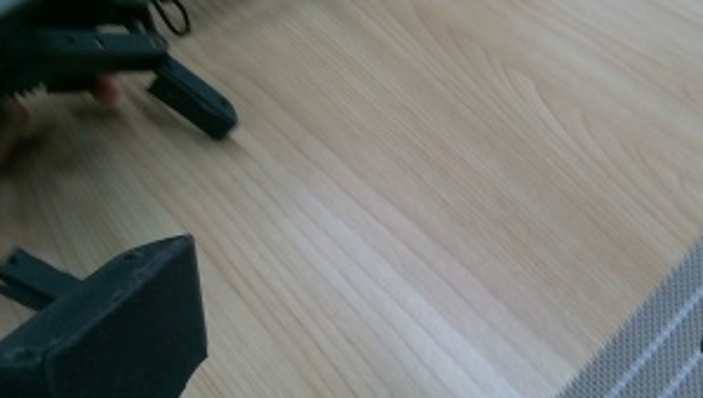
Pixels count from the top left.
The spot at (466, 81) is at a depth of 264 millimeters.
The distance separating the spot at (466, 295) and the spot at (389, 349) is roughly 37 millimeters.
The distance from the camera to the spot at (440, 95) is 261 millimeters.
